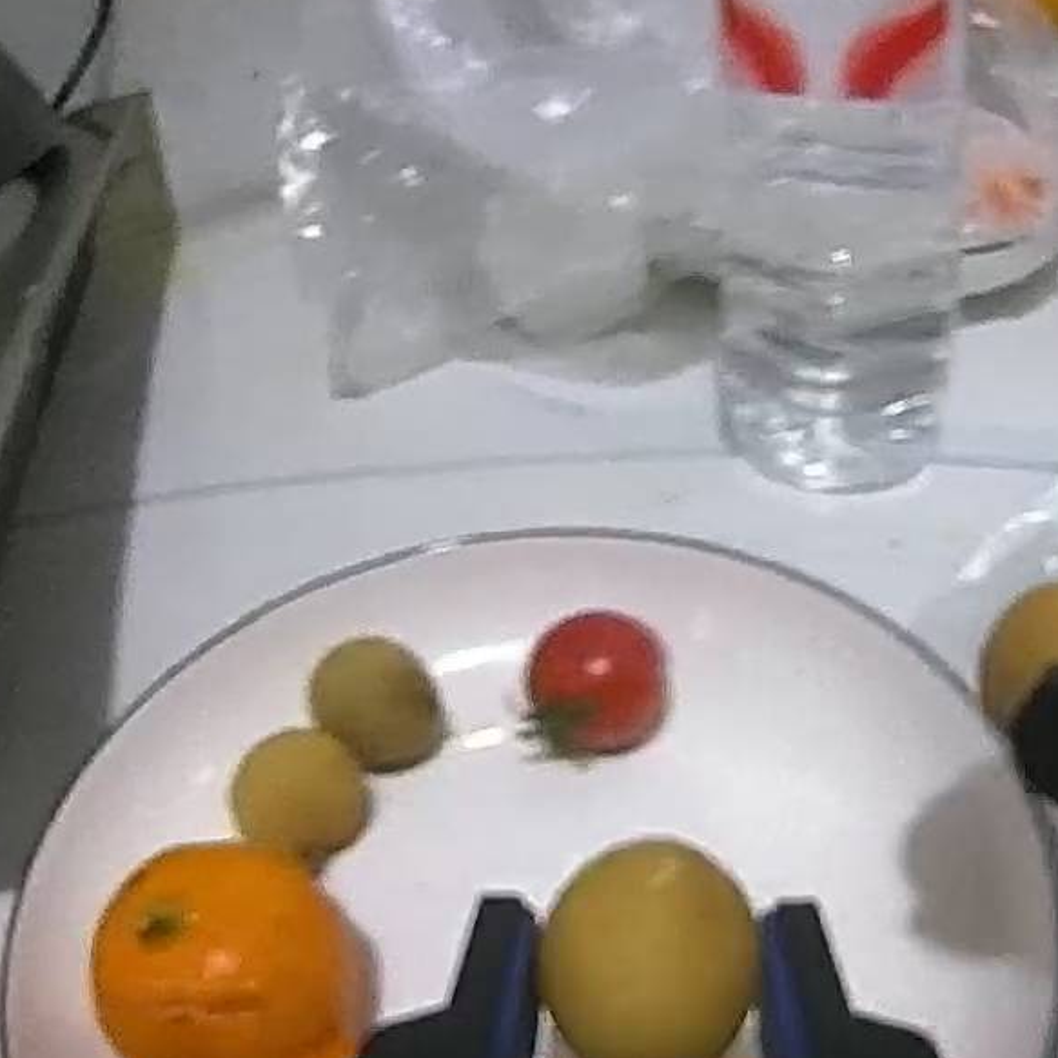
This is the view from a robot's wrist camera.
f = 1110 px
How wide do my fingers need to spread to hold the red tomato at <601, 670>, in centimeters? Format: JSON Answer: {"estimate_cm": 2.7}
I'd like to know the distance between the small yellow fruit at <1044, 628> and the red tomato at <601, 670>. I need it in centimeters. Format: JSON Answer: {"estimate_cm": 10.2}
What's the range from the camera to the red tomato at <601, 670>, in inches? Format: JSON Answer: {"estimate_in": 8.3}
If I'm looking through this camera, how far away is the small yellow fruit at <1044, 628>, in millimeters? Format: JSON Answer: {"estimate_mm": 125}
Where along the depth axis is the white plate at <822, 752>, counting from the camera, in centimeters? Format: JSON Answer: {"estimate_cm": 21.1}
